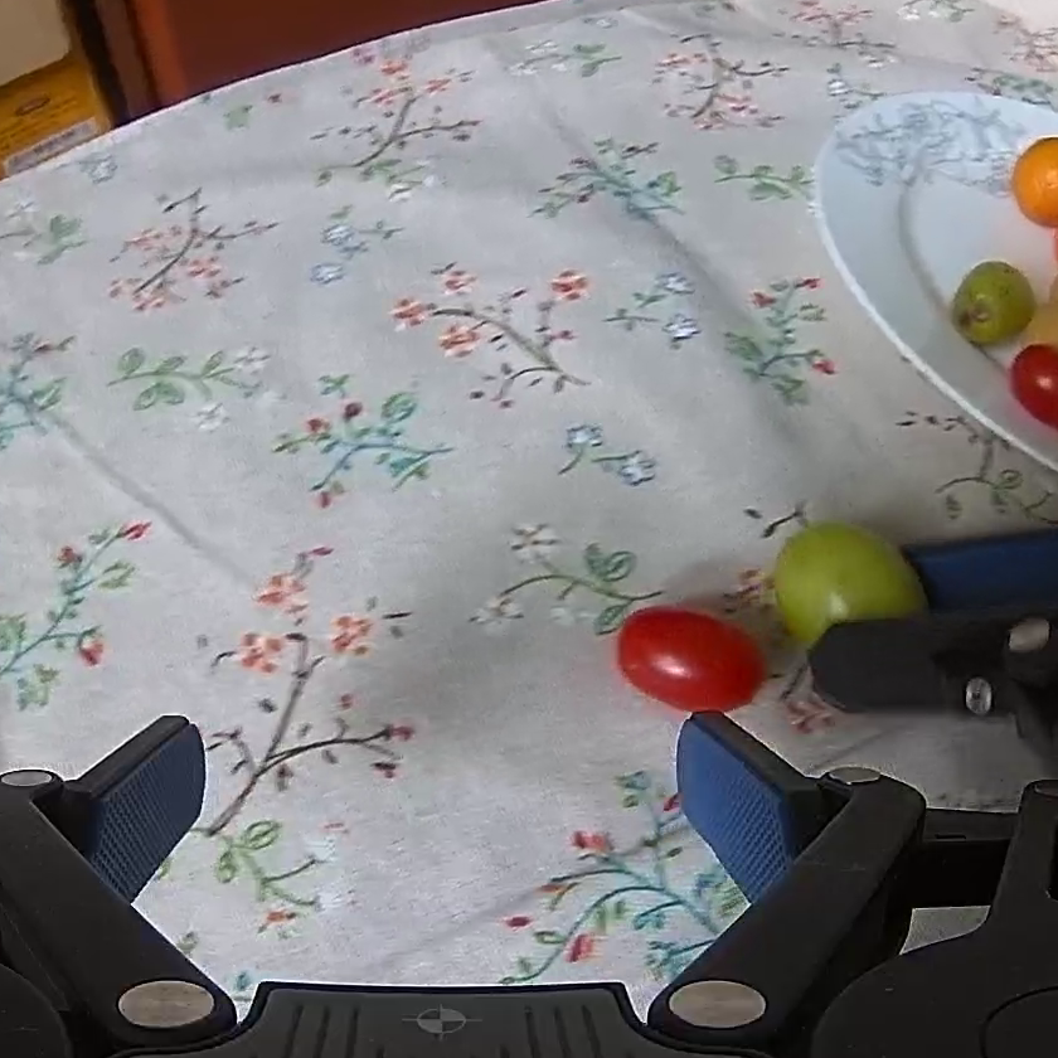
1. which way should the red cherry tomato at [692, 658] move sideways to be horizontally centered in the image? one word please.
Left
2. Would a finger opening of 1 cm be wide enough for the red cherry tomato at [692, 658]?
No
